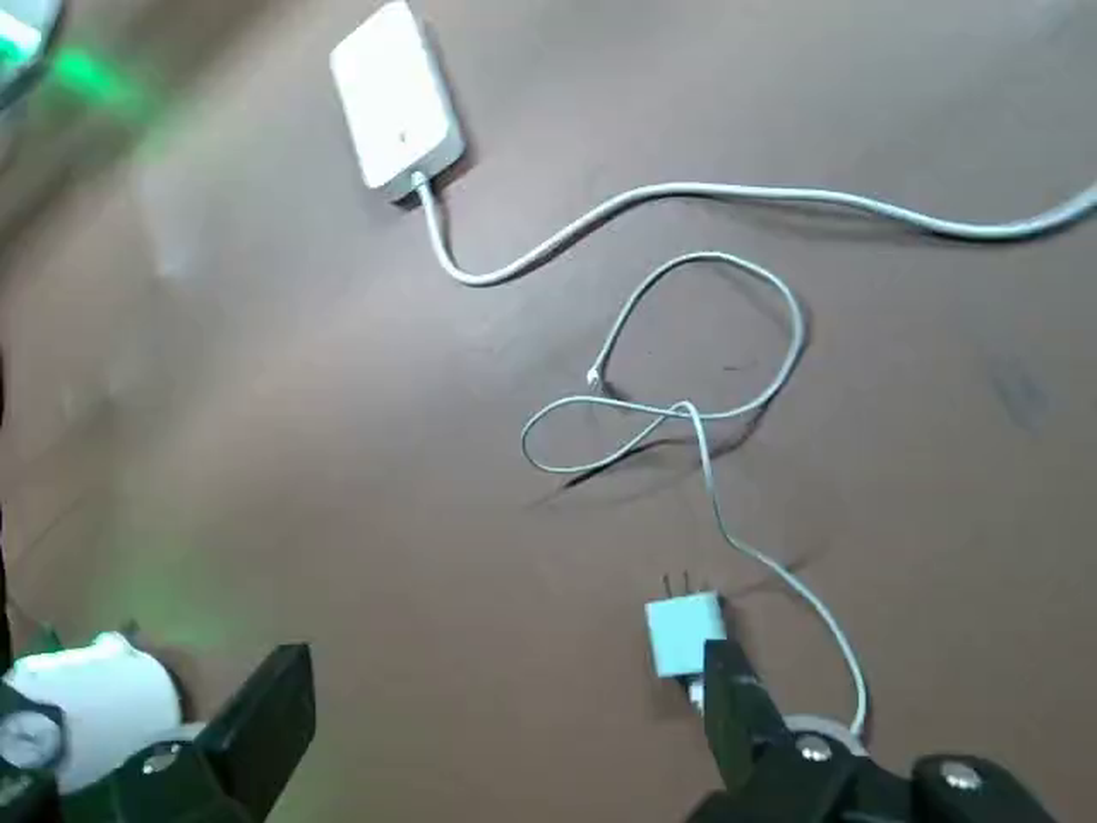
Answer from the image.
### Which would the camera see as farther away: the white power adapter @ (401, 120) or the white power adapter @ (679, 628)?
The white power adapter @ (401, 120)

